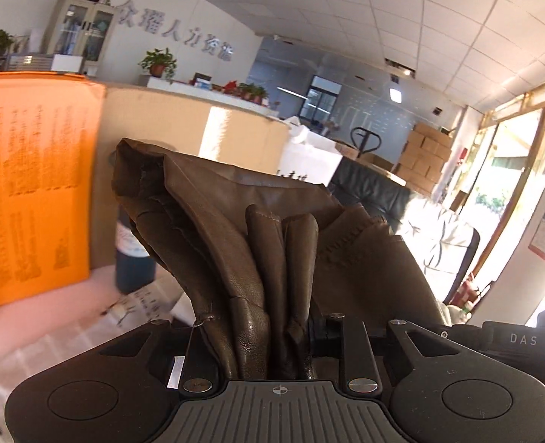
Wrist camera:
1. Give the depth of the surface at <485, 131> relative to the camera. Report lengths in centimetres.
343.7 centimetres
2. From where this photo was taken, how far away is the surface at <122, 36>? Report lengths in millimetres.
2884 millimetres
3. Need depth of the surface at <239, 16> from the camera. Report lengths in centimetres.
434.6 centimetres
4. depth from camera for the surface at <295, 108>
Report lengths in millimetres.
5864 millimetres
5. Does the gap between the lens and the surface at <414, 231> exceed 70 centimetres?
Yep
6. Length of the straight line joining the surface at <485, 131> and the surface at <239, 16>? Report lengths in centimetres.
485.2 centimetres
